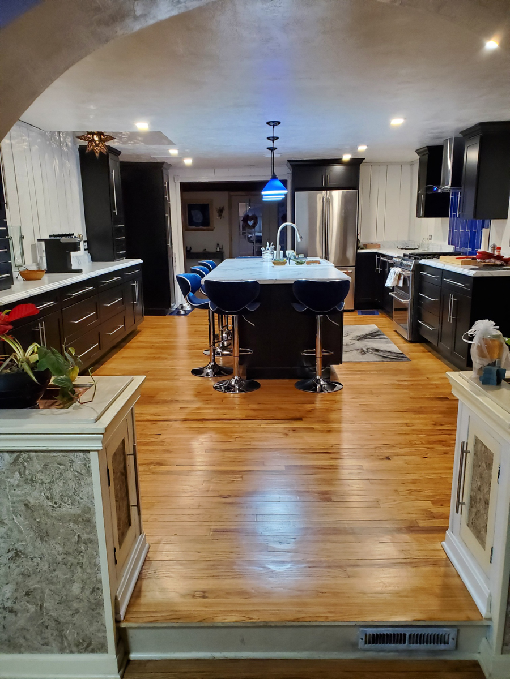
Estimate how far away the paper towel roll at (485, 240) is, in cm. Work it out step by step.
Edge pixels: (485, 227), (484, 251)
Physical size ≈ 27.4 cm
Apparent size = √((485 − 484)² + (251 − 227)²) = 24 px
Focal length ≈ 490 px
Depth = focal length × physical size / apparent size = 490 × 27.4 / 24 = 559.4 cm
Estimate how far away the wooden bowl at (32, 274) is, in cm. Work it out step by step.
Edge pixels: (19, 273), (45, 273)
Physical size ≈ 22.8 cm
Apparent size = 45 − 19 = 26 px
Depth = focal length × physical size / apparent size = 490 × 22.8 / 26 = 429.7 cm
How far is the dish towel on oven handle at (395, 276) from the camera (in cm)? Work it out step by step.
Edge pixels: (394, 267), (394, 286)
Physical size ≈ 25.4 cm
Apparent size = 286 − 267 = 19 px
Depth = focal length × physical size / apparent size = 490 × 25.4 / 19 = 655.1 cm
